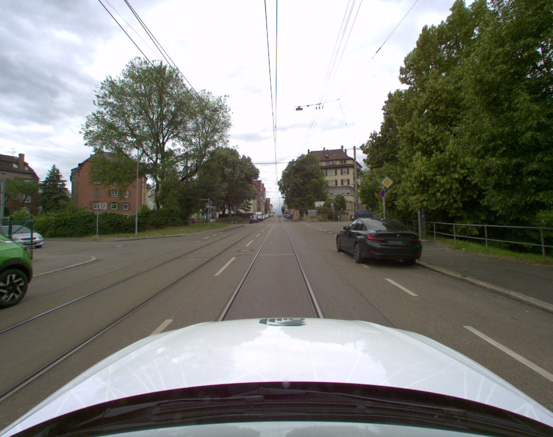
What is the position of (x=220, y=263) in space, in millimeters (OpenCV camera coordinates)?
(-1813, 1408, 9007)

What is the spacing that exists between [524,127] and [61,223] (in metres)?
36.0

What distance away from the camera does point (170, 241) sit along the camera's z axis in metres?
18.1

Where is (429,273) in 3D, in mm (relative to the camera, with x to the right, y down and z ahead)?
(4027, 1425, 7392)

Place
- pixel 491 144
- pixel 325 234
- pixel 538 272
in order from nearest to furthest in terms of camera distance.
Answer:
pixel 538 272 < pixel 491 144 < pixel 325 234

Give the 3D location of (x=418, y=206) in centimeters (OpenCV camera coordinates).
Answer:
(669, -58, 1315)

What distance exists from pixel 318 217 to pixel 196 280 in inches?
2123

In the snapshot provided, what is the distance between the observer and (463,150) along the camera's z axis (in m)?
7.66

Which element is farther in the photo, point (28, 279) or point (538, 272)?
point (538, 272)

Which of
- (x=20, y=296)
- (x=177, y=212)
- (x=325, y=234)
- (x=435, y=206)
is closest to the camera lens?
(x=20, y=296)

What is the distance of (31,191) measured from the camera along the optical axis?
54768 mm

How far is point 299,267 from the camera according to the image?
8.04 metres

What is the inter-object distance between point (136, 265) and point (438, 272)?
29.6ft

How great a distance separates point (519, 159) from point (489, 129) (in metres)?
0.94

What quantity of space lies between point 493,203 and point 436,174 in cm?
630

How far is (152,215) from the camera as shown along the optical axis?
2976cm

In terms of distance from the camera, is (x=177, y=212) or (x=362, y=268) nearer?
(x=362, y=268)

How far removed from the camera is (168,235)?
23.1 metres

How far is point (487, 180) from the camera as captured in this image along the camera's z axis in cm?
736

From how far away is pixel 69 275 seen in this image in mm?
7843

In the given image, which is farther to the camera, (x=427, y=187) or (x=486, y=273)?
(x=427, y=187)

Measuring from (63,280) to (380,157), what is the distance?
20836mm

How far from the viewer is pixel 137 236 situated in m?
24.3
